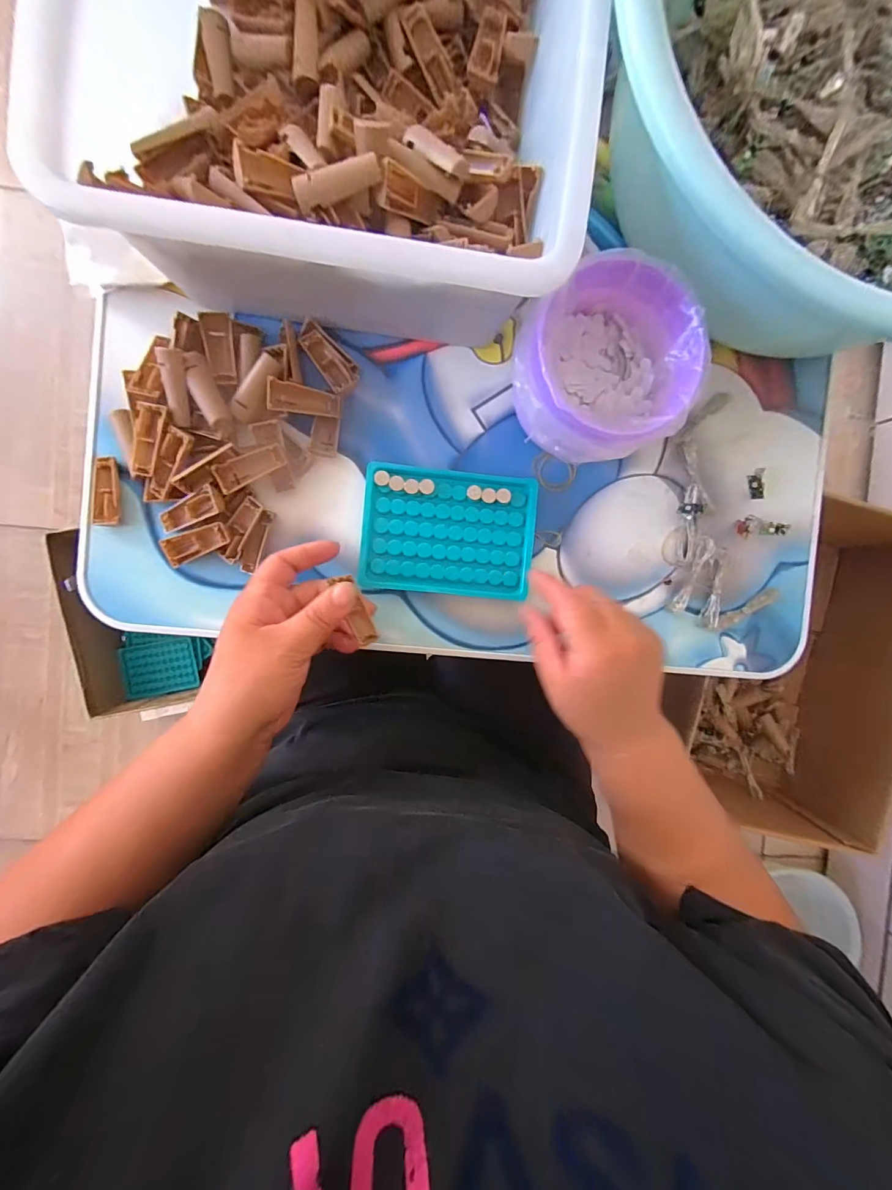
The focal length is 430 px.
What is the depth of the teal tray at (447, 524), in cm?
33.1
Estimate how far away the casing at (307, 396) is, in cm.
31.1
